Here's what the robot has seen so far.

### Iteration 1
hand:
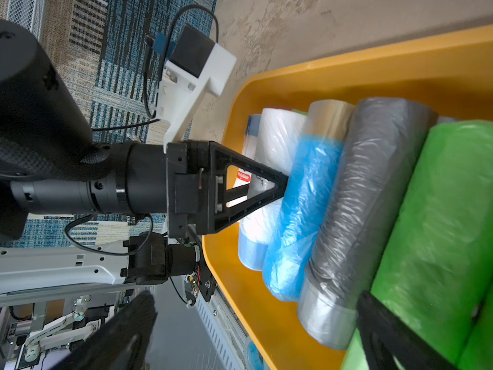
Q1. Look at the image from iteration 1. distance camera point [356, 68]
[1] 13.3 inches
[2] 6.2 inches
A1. 2

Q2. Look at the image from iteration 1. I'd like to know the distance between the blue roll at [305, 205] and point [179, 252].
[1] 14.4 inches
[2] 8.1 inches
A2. 1


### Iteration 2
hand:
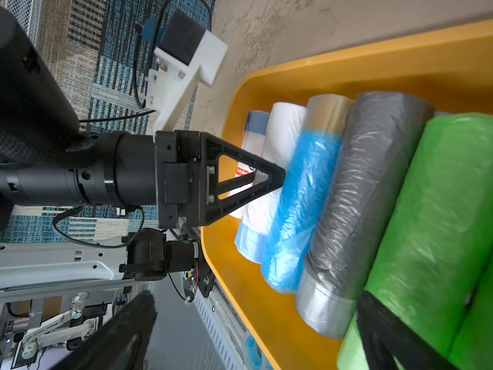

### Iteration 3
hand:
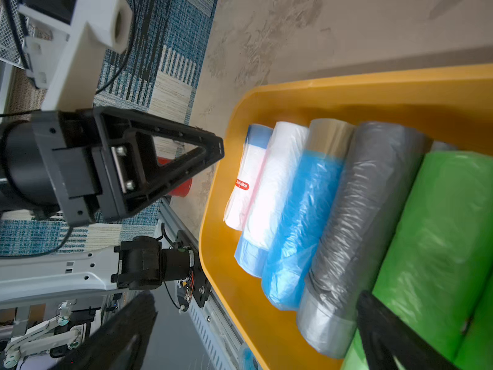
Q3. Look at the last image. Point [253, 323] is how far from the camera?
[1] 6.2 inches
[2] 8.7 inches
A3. 2

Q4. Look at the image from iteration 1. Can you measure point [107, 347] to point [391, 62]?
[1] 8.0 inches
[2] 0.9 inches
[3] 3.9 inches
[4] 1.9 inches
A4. 1

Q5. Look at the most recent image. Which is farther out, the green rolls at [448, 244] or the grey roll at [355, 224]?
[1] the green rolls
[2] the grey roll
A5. 2

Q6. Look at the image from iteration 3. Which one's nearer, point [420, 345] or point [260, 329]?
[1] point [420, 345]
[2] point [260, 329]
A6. 1

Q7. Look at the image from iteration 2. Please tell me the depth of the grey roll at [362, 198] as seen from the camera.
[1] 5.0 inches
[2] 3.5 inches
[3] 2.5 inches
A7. 1

